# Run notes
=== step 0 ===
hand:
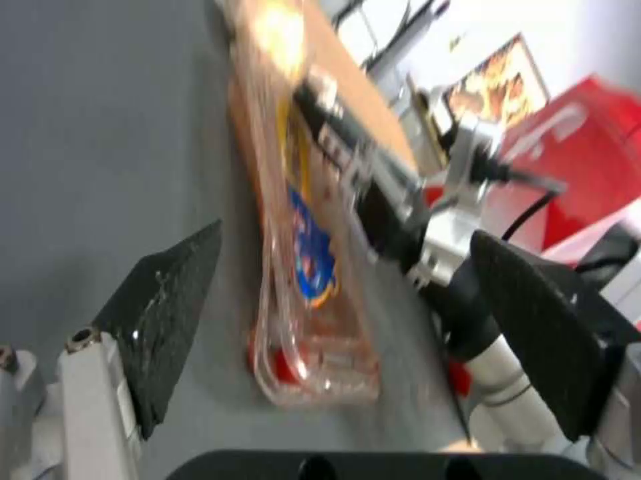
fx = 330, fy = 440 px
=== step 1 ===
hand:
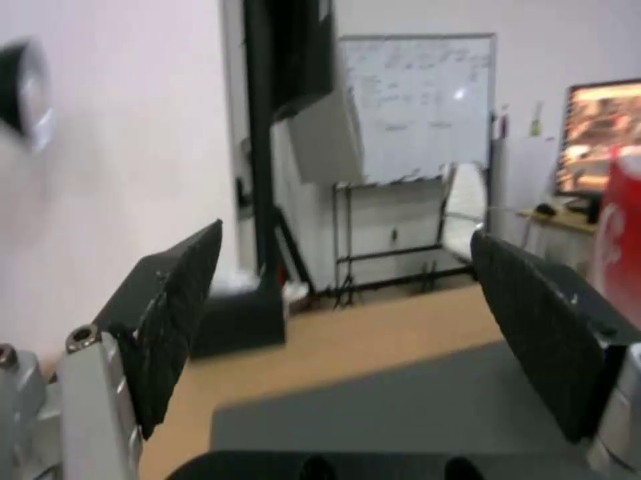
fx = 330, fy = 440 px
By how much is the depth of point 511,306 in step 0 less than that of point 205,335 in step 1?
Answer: 54.6 cm
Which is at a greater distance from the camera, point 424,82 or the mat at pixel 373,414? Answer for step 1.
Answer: Point 424,82
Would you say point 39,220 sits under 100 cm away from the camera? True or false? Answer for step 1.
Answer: True
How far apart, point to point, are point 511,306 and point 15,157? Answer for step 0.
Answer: Around 18.0 cm
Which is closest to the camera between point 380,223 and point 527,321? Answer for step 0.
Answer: Point 527,321
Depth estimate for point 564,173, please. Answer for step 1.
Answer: Around 147.7 cm
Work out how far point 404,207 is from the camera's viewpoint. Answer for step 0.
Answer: Around 20.2 cm
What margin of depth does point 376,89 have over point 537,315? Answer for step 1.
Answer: Around 288.0 cm
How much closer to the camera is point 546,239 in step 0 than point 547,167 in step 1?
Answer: 309.7 cm
